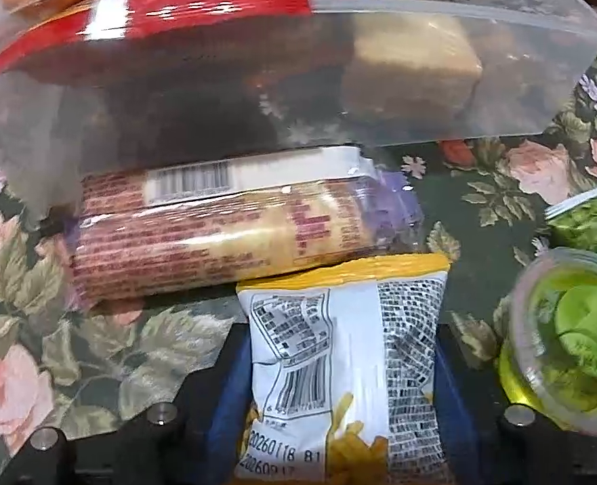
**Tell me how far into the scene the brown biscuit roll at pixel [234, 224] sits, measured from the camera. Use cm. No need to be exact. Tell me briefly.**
12 cm from the camera.

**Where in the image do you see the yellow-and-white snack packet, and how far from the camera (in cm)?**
[343, 389], 9 cm

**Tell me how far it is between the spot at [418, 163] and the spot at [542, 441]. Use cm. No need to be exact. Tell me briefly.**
~13 cm

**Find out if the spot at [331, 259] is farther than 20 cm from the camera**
No

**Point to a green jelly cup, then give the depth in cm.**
[590, 341], 9 cm

